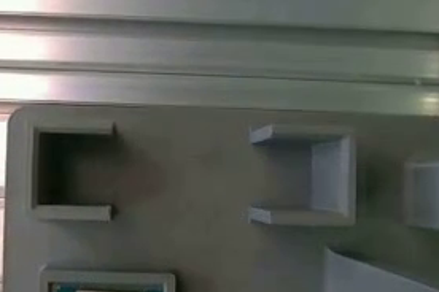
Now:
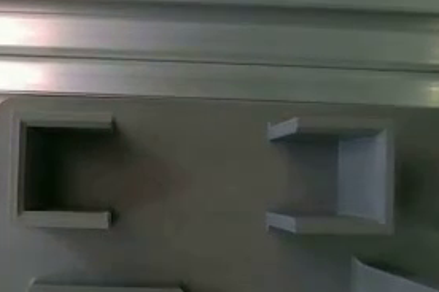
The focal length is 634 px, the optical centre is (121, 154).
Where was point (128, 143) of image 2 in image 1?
[127, 146]
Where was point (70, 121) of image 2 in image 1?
[77, 128]
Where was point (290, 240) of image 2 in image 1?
[269, 231]
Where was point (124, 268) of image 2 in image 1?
[124, 257]
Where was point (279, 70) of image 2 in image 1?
[260, 82]
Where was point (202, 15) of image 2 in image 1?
[193, 32]
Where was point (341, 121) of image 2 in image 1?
[310, 128]
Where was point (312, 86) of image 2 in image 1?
[290, 96]
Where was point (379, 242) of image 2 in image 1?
[348, 233]
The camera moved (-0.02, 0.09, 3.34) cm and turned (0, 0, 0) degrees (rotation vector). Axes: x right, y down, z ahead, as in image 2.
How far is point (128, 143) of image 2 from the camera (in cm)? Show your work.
In image 1: (127, 146)
Lens distortion: small
Without the rotation = (127, 146) rotated by (0, 0, 0) degrees = (127, 146)
Disparity in y = 146 - 143 = 3 px, too small to triangulate
Depth by eye ≈ 24.8 cm
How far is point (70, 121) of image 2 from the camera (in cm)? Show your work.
In image 1: (77, 128)
Lens distortion: small
Without the rotation = (77, 128) rotated by (0, 0, 0) degrees = (77, 128)
Disparity in x = 77 - 70 = 7 px, too small to triangulate
Depth by eye ≈ 21.1 cm
